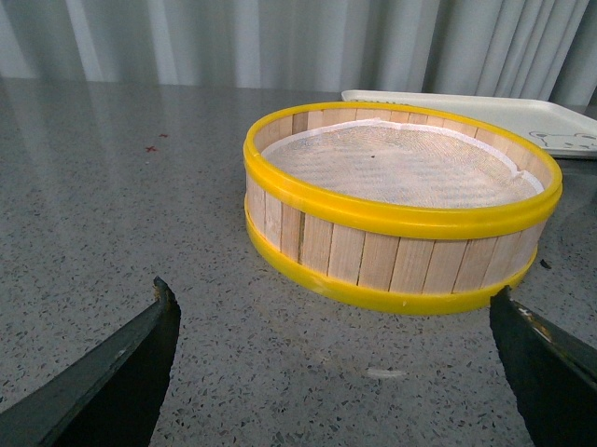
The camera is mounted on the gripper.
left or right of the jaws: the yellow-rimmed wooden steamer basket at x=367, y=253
Pretty sure it's right.
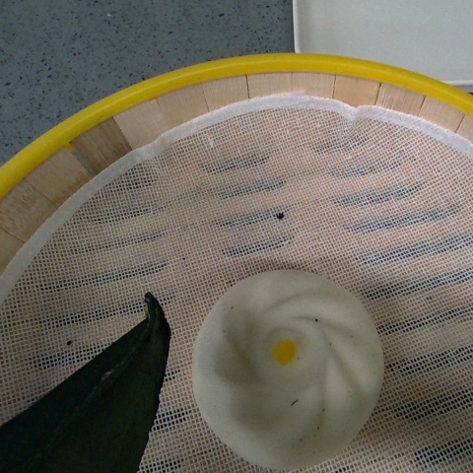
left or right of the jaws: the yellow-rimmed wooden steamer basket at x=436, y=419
Pretty sure it's right.
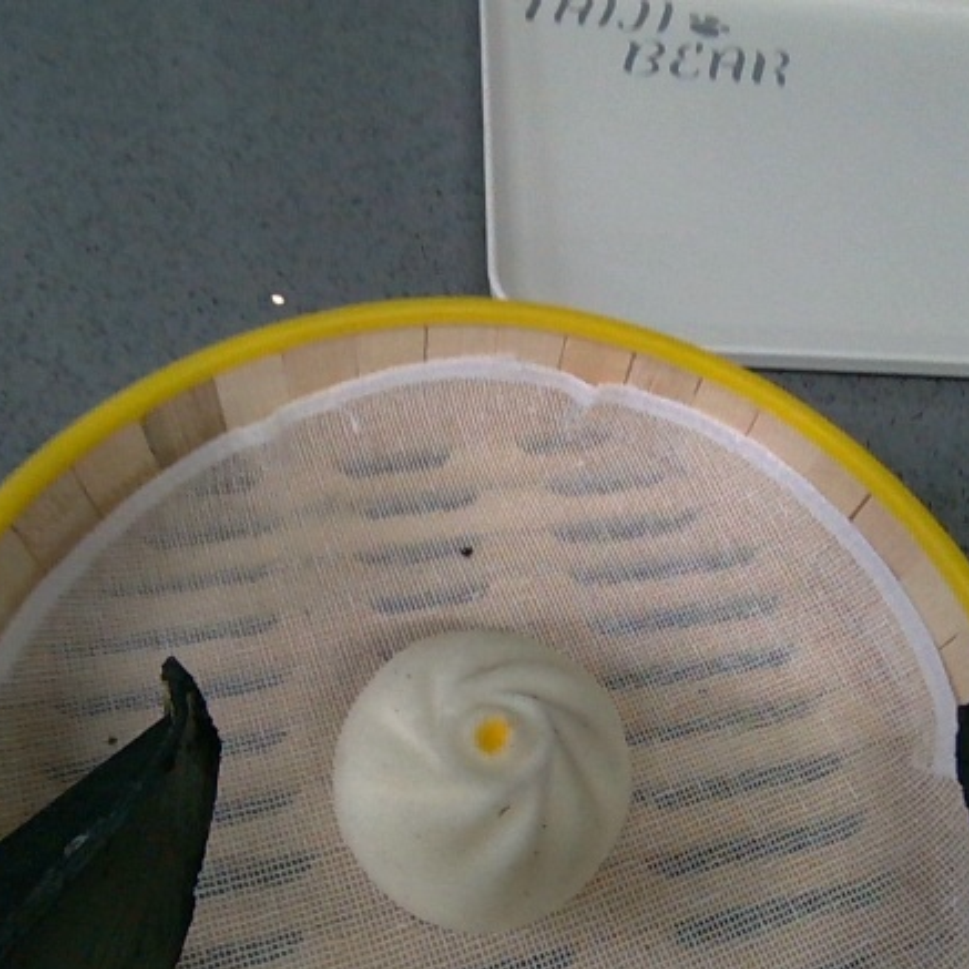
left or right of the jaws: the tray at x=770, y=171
Pretty sure it's right.
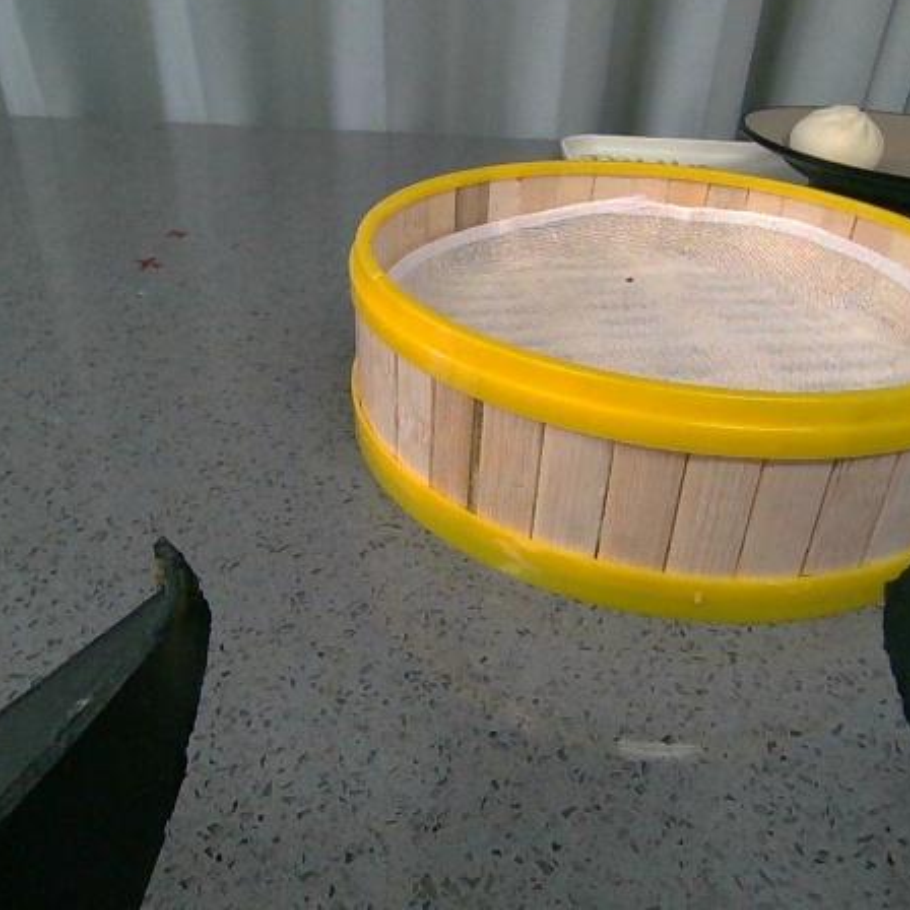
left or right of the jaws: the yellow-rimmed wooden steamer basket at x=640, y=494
Pretty sure it's right.
